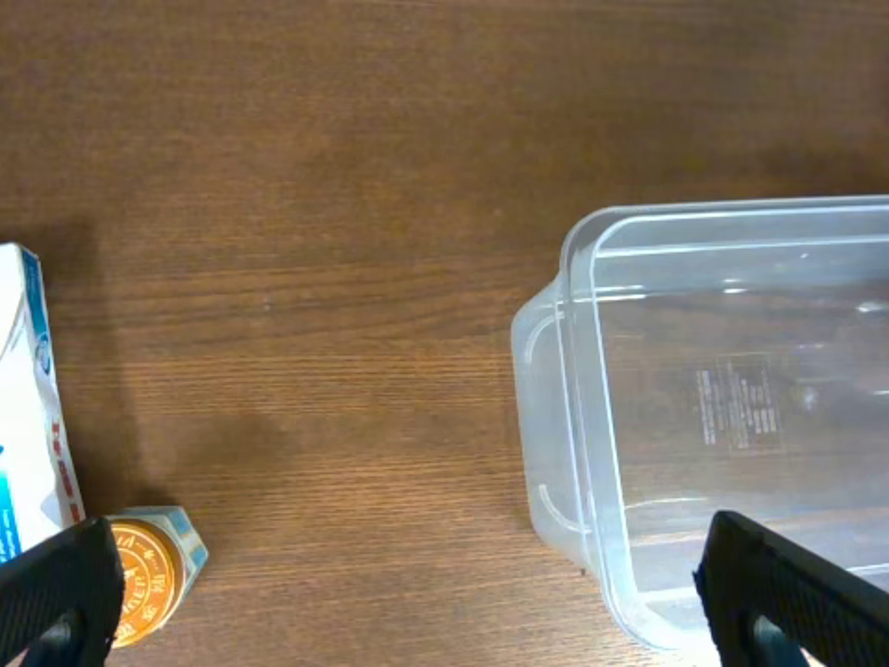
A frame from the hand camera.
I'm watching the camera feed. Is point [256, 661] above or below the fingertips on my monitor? Point [256, 661] appears below the fingertips in the photo.
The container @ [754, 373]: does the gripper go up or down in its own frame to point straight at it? Move the gripper down.
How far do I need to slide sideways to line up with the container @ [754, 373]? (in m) Should be 0.167 m to the right.
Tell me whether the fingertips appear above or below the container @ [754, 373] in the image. The fingertips appear below the container @ [754, 373] in the image.
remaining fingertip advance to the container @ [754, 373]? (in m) Still 0.187 m.
